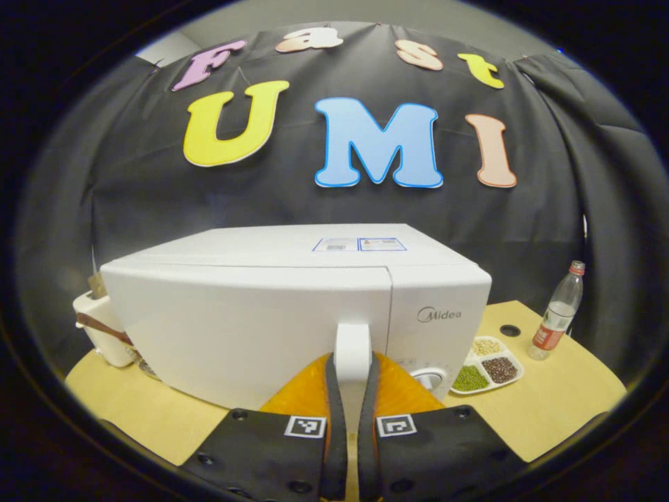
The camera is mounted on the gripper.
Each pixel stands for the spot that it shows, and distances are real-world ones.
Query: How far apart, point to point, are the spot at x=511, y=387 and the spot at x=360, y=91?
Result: 90.5 centimeters.
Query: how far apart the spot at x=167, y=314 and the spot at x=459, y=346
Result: 25.6 centimeters.
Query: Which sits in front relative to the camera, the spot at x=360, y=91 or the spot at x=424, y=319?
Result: The spot at x=424, y=319.
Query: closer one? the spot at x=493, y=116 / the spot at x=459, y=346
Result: The spot at x=459, y=346.
